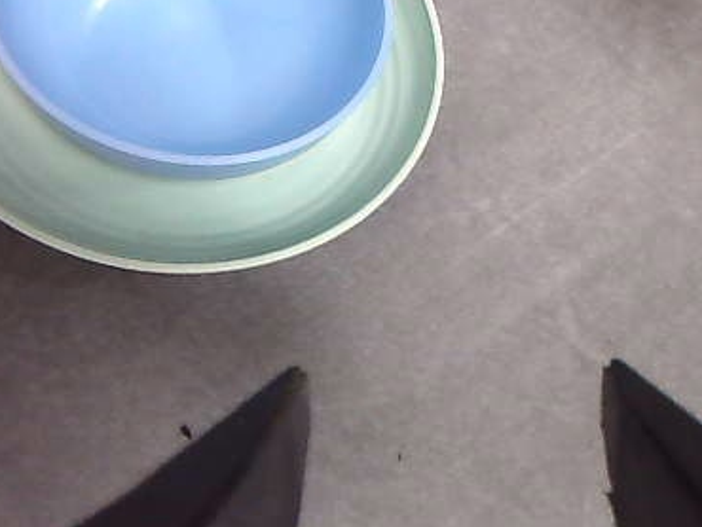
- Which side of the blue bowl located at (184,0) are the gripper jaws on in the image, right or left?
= right
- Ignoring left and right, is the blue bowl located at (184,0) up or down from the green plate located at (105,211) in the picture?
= up
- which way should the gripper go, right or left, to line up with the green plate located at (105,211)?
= left
